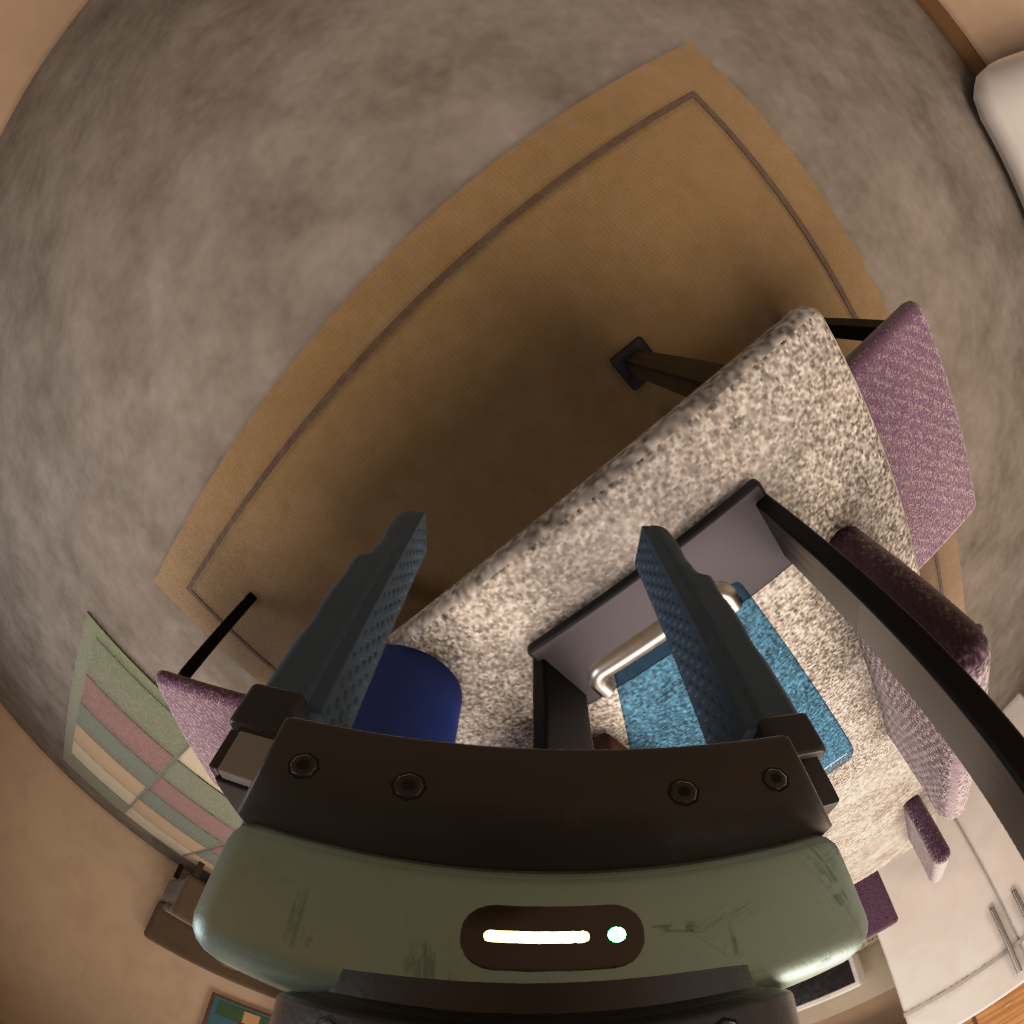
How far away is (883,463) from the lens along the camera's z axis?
334 mm

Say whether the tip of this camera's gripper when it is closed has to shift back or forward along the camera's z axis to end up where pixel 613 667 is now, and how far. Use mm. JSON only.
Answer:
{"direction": "forward", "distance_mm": 98}

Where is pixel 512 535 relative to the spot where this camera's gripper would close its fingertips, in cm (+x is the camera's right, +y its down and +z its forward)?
(-0.7, 5.2, 101.1)

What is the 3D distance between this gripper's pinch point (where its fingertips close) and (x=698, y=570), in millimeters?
253

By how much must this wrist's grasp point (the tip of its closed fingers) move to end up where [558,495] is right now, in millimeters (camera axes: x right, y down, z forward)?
(110, -52, 965)

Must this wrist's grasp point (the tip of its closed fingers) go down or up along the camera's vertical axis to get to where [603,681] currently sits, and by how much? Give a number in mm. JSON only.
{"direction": "down", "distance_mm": 99}

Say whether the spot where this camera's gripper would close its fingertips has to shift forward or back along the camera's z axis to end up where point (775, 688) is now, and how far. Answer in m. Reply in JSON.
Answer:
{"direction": "back", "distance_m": 0.087}

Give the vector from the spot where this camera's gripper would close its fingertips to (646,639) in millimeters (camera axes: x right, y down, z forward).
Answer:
(75, 68, 91)

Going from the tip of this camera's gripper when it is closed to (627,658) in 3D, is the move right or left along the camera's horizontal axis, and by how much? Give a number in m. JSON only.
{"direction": "right", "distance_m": 0.064}

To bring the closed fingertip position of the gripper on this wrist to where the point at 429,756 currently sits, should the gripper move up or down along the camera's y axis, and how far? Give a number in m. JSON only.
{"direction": "down", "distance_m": 0.024}

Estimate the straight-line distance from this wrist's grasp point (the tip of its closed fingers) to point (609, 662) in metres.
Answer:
0.141

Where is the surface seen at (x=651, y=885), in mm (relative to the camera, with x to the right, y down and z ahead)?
(16, 42, 37)

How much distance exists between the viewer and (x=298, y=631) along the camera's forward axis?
4.397ft

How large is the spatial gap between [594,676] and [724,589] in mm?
98

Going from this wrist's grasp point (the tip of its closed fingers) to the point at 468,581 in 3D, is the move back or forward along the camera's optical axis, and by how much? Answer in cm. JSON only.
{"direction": "forward", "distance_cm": 23.7}

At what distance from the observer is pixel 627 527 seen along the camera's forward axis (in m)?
0.367

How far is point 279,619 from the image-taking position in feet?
4.351

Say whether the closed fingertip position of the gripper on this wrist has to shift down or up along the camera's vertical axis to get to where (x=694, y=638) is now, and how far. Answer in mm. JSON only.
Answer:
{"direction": "down", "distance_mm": 22}
